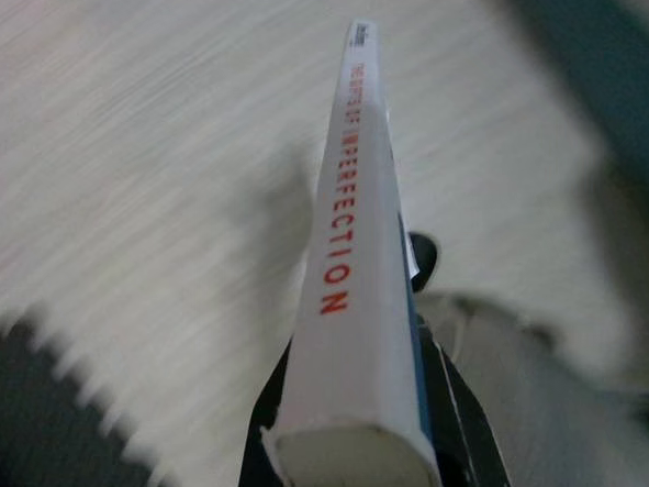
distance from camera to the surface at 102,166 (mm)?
Approximately 606 millimeters.
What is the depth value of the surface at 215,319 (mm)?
Somewhere near 620 millimeters.
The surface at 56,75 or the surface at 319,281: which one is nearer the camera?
The surface at 319,281 is nearer the lens.
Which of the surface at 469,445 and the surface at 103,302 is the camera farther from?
The surface at 103,302 is the farther one.
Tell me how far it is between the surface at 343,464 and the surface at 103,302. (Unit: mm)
Around 635 millimeters.
